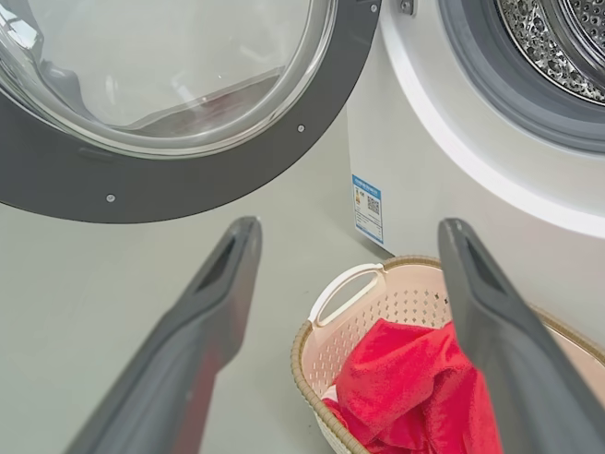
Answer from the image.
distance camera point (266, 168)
Estimated at 47.8 cm.

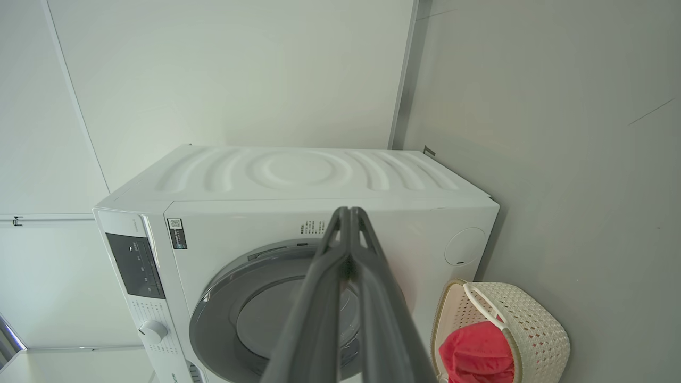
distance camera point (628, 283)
Estimated at 26.0 cm.

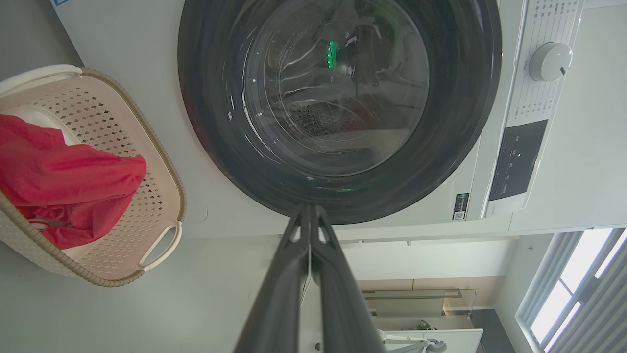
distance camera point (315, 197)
Estimated at 43.1 cm.

